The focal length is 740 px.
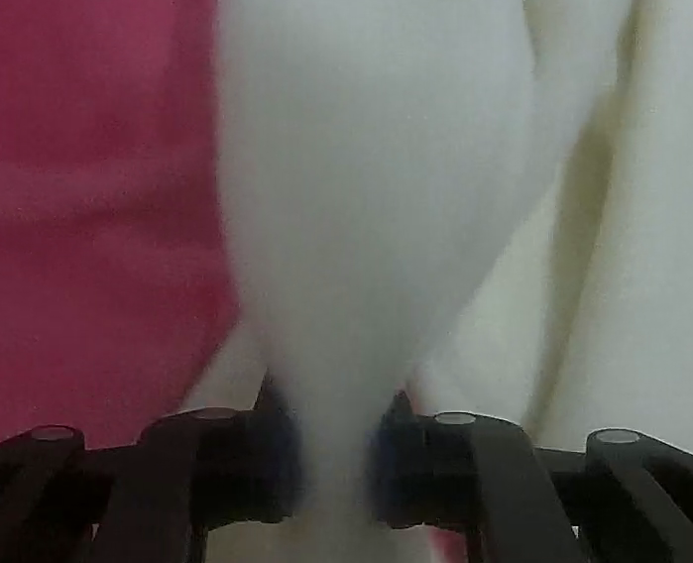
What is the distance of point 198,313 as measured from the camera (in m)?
0.175

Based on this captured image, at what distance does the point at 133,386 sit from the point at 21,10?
0.333 feet

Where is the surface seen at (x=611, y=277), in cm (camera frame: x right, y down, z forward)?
(7.1, 0.0, 19.2)

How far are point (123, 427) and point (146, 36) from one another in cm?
10.0

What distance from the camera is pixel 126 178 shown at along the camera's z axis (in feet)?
0.567

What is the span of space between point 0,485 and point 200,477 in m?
0.027

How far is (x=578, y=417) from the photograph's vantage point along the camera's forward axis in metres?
0.178

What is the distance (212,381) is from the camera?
0.563 ft

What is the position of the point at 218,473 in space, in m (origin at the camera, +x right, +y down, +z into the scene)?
(-0.017, 0.027, 0.099)

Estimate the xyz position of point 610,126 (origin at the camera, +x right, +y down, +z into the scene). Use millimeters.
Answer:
(79, -45, 207)

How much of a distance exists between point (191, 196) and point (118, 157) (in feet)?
0.068

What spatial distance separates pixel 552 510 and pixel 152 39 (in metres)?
0.155

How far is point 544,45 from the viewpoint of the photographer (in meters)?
0.194

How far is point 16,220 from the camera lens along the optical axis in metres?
0.162

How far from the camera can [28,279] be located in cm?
16.2

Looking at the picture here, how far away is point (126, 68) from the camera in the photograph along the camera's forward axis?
178mm

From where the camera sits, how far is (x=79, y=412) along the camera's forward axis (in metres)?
0.162
